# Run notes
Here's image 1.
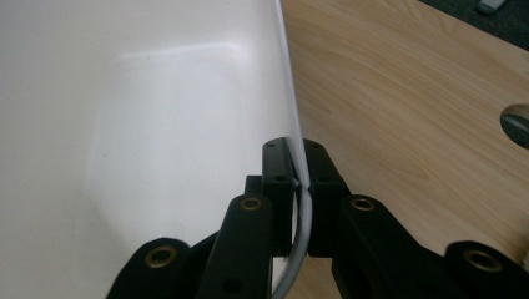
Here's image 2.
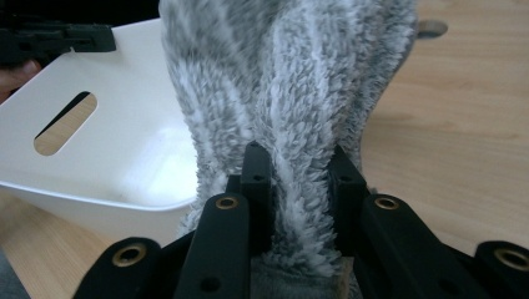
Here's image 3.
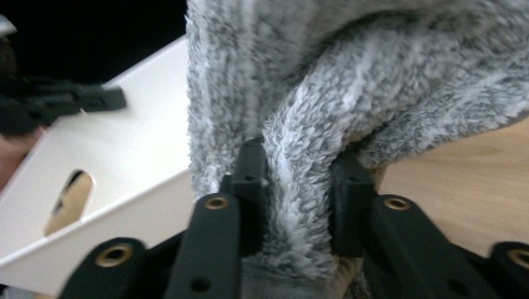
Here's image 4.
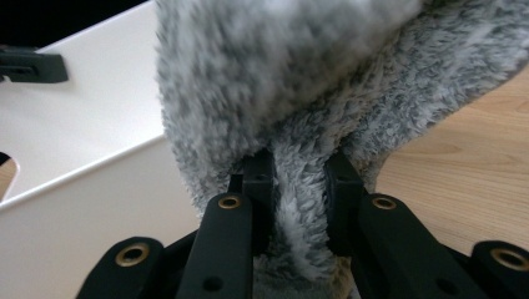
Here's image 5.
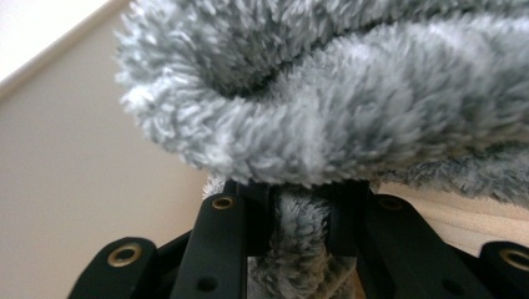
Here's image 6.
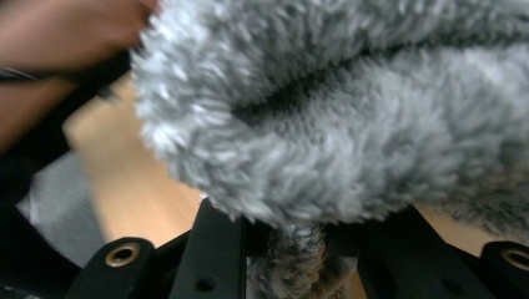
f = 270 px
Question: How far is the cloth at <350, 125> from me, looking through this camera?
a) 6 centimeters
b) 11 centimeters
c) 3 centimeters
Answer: a

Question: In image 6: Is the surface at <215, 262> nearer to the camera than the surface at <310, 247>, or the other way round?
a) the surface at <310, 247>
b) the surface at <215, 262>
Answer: b

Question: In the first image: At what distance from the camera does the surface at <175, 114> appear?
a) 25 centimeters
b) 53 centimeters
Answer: a

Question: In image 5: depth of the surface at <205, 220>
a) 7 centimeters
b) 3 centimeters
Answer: a

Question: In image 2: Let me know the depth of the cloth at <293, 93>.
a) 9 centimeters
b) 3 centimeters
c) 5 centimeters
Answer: a

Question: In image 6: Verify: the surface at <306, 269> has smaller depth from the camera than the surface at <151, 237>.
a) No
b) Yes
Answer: b

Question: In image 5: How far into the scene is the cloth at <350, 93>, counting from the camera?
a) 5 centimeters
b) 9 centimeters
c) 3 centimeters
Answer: a

